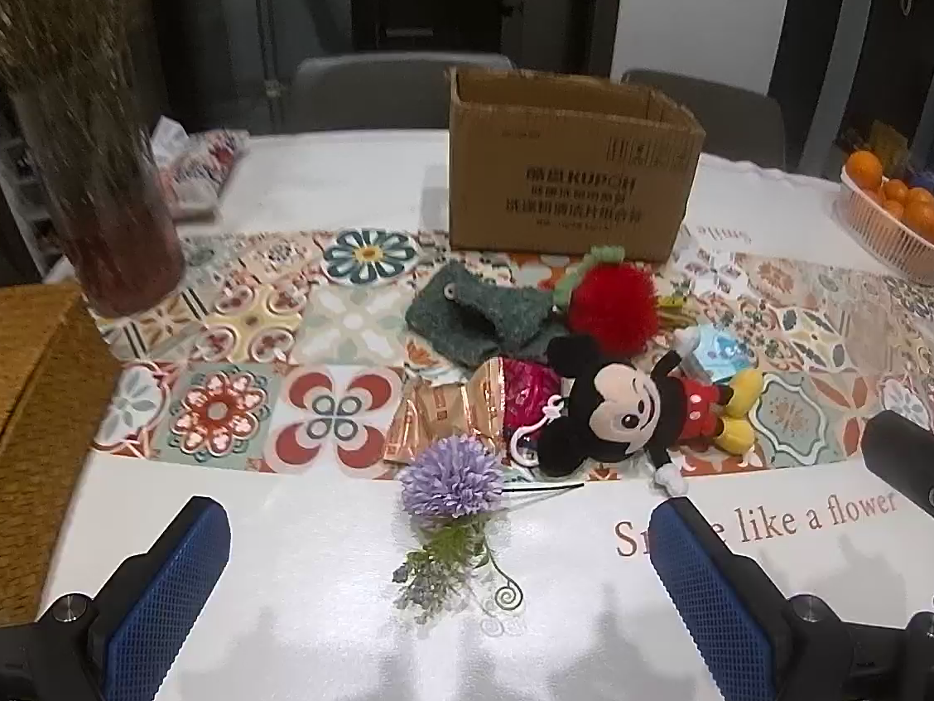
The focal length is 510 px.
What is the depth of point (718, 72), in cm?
129.5
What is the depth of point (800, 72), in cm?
212.3
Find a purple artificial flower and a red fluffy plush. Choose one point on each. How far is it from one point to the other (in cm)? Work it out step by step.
Purple artificial flower: pixel (451, 480), depth ≈ 26.2 cm
Red fluffy plush: pixel (612, 304), depth ≈ 37.3 cm
Difference in the image plane ≈ 16.4 cm
Depth difference = 37.3 − 26.2 = 11.1 cm
Distance = √(difference in the image plane² + depth difference²) = √(16.4² + 11.1²) = 19.8 cm
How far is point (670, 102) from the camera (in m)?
0.456
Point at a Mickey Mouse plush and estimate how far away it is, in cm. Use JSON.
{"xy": [621, 408], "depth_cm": 30.4}
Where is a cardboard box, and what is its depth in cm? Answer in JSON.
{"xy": [557, 161], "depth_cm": 42.3}
